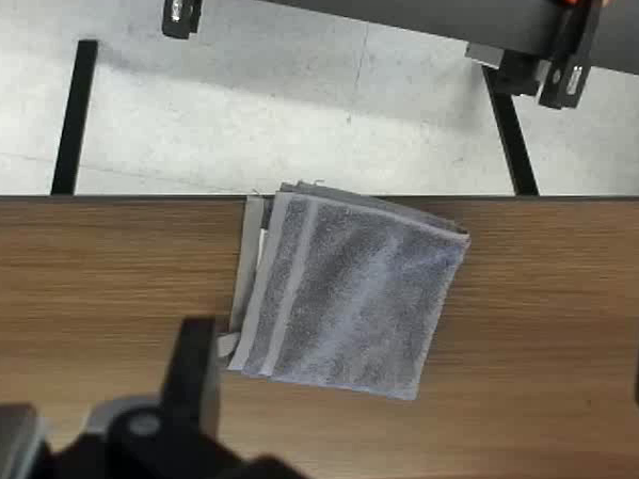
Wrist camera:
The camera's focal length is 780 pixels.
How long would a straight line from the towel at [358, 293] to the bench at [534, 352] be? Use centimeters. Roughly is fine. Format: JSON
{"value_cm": 17}
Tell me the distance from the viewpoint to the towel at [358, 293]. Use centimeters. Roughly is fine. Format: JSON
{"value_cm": 66}
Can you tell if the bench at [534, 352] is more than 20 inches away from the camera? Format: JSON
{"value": true}
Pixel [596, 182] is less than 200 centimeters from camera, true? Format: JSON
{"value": true}
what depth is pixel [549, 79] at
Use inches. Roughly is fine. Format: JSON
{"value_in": 23}
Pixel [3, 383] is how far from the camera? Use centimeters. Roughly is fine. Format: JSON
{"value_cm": 69}
